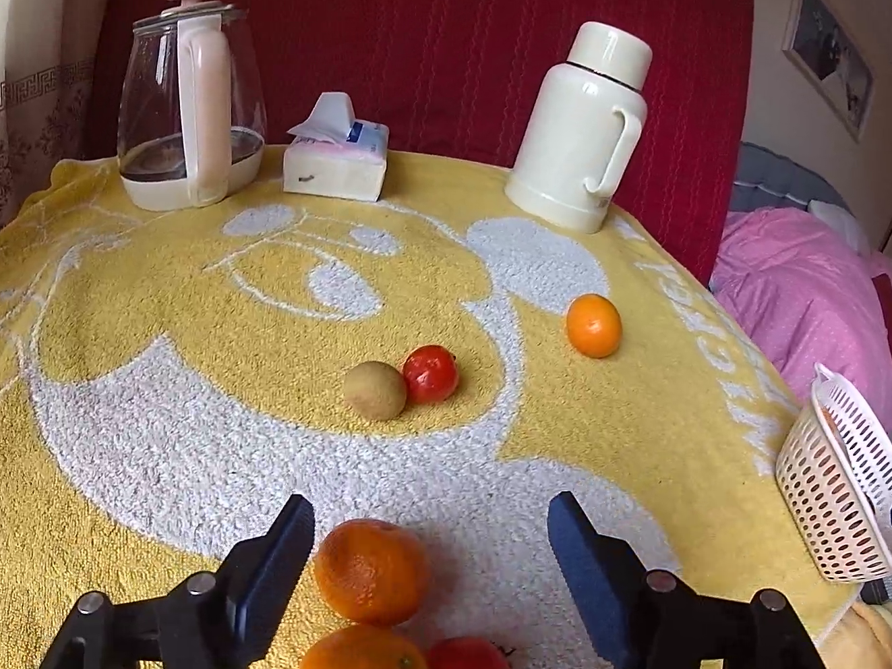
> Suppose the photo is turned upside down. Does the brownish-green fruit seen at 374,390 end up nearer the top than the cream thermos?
Yes
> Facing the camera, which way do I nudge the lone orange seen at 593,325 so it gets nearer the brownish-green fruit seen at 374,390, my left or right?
Right
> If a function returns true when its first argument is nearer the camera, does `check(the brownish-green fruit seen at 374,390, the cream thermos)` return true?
Yes
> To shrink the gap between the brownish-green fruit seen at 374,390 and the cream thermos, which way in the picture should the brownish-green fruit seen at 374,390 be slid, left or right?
Right
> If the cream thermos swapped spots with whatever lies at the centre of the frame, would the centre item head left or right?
Right
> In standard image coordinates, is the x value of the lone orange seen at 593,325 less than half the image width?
No
